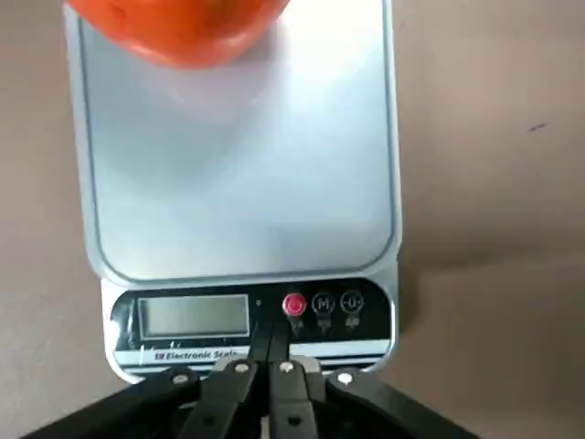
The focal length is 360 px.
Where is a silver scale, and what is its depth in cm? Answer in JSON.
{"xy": [238, 183], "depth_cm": 16.5}
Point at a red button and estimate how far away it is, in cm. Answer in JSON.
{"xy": [294, 305], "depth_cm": 18.3}
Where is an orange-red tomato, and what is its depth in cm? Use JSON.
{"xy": [184, 27], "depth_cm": 10.8}
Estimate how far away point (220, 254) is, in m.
0.166
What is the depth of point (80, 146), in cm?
15.8
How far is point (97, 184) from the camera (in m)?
0.160
